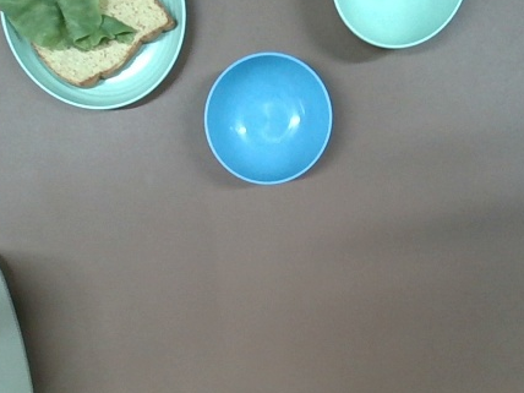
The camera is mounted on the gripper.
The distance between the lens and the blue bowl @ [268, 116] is 54.8 centimetres.
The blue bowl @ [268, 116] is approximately 13.7 centimetres in width.
